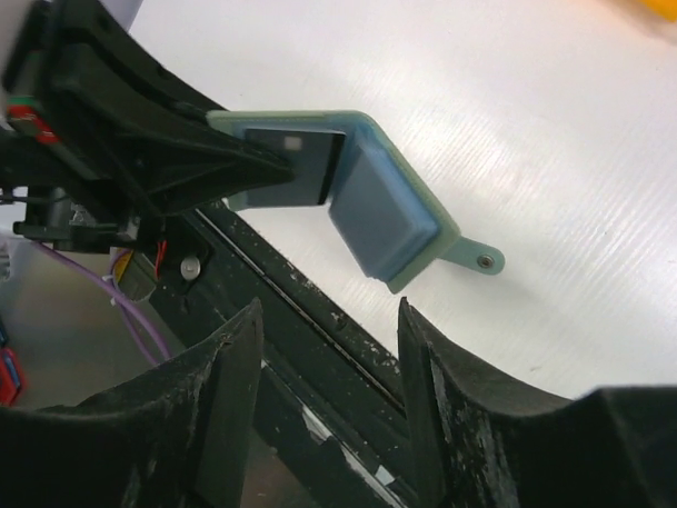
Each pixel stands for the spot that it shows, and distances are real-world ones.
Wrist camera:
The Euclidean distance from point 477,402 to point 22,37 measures 21.0 centimeters.
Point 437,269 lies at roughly 37.1 centimeters from the camera.
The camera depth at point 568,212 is 32.5 centimeters.
